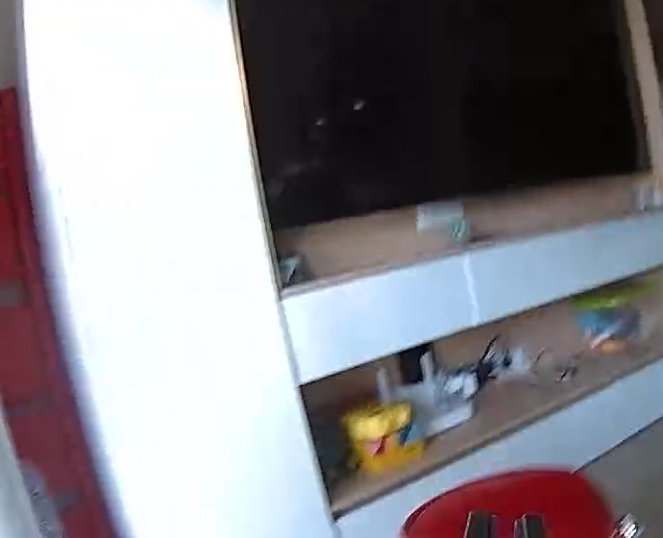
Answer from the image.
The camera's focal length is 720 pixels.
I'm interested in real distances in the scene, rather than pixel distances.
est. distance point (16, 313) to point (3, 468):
1.7 feet.
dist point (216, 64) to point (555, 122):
4.0 feet.
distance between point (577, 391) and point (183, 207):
4.4 feet.
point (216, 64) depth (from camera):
5.1 feet.
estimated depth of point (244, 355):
5.1 feet.
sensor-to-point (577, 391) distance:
7.0 feet.
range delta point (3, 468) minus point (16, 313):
-1.4 feet.
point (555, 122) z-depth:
7.4 feet.
